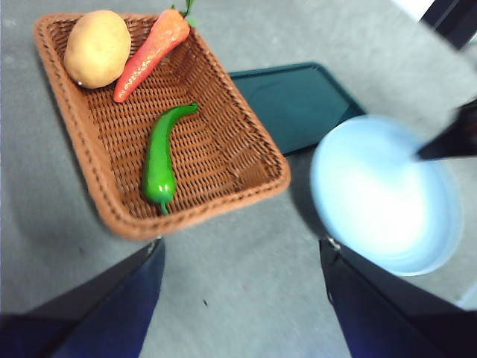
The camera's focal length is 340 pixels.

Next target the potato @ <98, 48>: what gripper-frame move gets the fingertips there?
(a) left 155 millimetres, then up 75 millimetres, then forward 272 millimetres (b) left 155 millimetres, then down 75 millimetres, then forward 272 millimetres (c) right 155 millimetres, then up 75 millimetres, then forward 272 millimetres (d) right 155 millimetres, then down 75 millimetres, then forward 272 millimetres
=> (a)
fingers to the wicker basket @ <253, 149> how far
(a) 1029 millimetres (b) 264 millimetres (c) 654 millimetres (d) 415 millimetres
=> (b)
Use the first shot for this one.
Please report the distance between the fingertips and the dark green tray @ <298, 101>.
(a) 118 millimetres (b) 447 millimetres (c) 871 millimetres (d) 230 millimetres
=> (b)
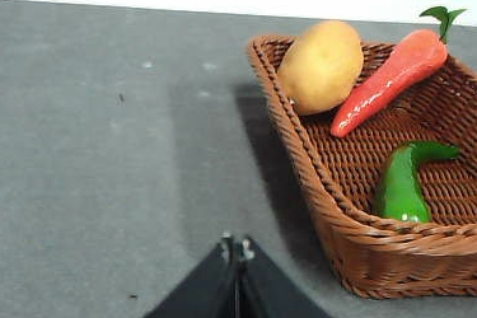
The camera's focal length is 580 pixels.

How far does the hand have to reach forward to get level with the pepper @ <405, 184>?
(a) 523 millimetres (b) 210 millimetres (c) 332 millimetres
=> (b)
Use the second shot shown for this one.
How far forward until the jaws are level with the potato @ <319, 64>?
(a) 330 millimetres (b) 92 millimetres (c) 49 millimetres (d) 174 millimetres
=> (a)
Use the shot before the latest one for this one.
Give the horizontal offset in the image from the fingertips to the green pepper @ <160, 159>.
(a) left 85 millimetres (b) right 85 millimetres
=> (a)
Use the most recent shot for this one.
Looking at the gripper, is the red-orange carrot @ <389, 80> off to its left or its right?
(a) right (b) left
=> (a)
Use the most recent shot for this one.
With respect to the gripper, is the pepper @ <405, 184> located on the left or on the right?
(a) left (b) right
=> (b)
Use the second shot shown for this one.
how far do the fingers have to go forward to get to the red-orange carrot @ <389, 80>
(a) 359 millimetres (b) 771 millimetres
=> (a)
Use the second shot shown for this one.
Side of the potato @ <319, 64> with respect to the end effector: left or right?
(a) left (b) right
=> (b)
